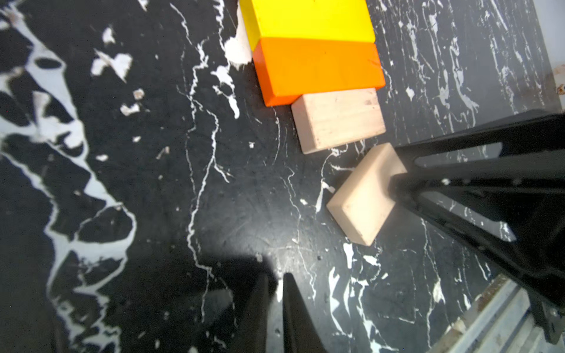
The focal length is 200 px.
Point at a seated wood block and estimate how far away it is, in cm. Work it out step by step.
Location: (338, 118)
Edges: (331, 92), (344, 143)
Size in the image = √((344 − 331)² + (143 − 92)²) = 53 px
True size ≈ 2.8 cm
Depth = focal length × true size ÷ size in the image = 200 × 2.8 ÷ 53 = 10.6 cm
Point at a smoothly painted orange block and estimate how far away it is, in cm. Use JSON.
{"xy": [299, 66], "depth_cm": 10.3}
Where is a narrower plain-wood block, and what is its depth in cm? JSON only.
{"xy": [360, 206], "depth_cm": 10.8}
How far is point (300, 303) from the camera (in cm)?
7.1
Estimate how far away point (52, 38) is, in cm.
7.6
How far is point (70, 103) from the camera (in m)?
0.076
